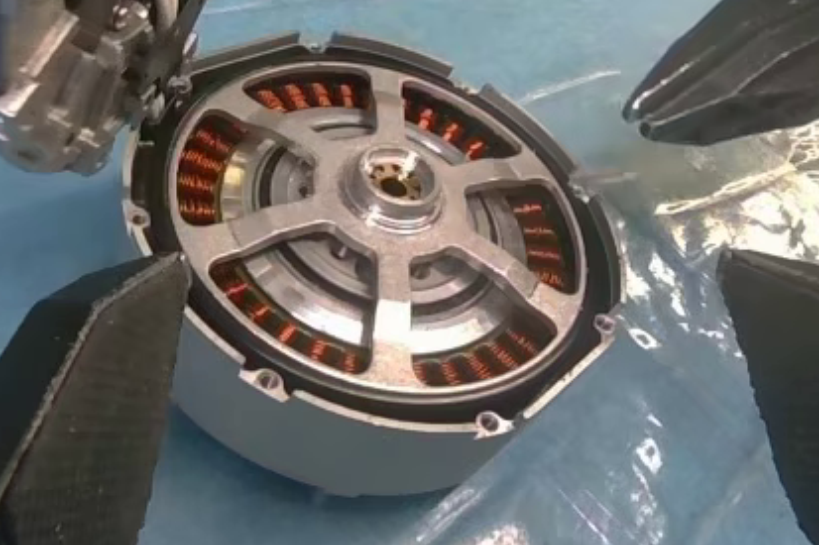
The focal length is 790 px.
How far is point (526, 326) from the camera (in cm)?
13.8
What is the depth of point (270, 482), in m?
0.138
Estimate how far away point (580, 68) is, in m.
0.270
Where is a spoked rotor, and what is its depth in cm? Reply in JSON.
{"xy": [377, 248], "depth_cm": 13.6}
